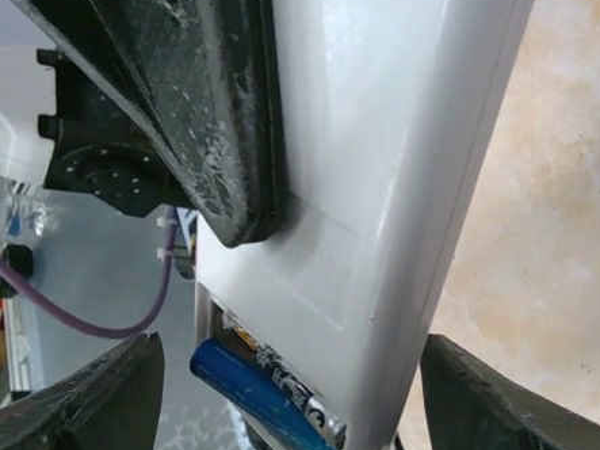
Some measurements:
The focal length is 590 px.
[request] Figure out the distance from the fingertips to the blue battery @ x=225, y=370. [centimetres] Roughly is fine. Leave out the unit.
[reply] 2
